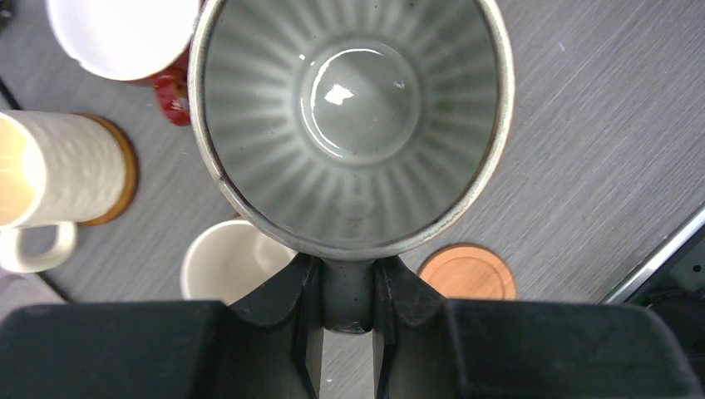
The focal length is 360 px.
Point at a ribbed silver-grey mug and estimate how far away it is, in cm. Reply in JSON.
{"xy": [351, 93], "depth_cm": 14.7}
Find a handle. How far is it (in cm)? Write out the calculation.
Location: (170, 79)
Opposite edges: (169, 67), (173, 123)
Span in the image = √((173 - 169)² + (123 - 67)²) = 56 px
True span ≈ 3.9 cm
Distance = focal length × true span / span in the image = 360 × 3.9 / 56 = 25.1 cm
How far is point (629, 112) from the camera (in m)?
0.307
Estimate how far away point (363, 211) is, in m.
0.128
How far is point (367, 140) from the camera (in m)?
0.147
